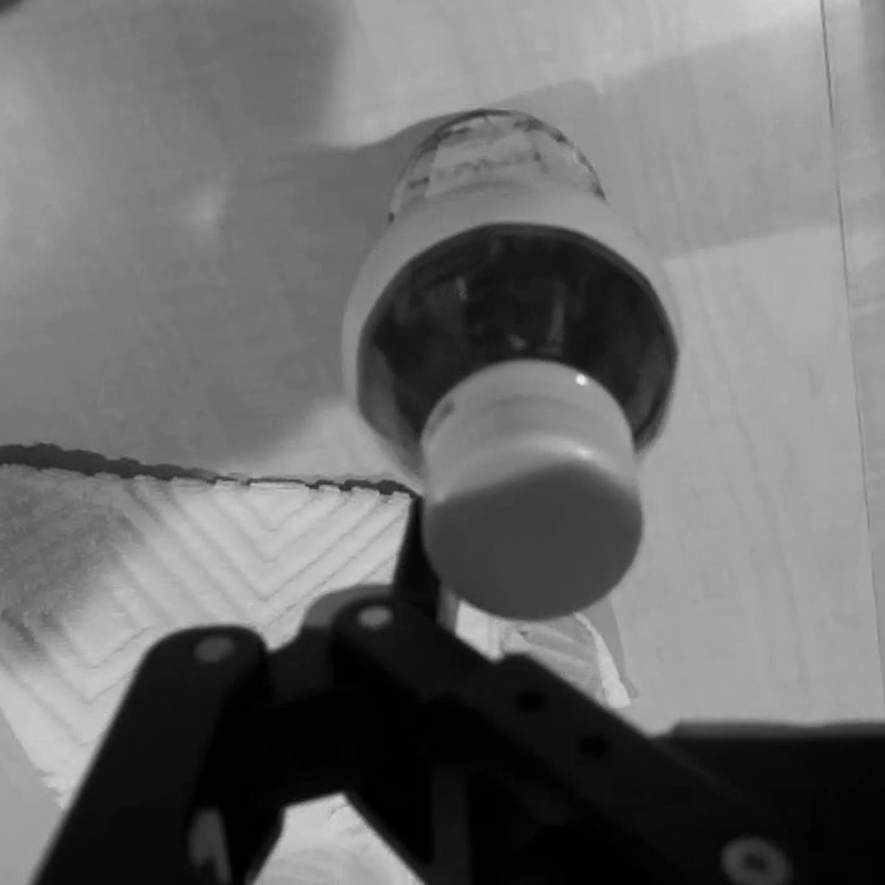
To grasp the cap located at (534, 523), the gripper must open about 1.3 inches.
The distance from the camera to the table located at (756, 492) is 14.5 inches.
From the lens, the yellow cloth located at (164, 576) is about 13.2 inches away.
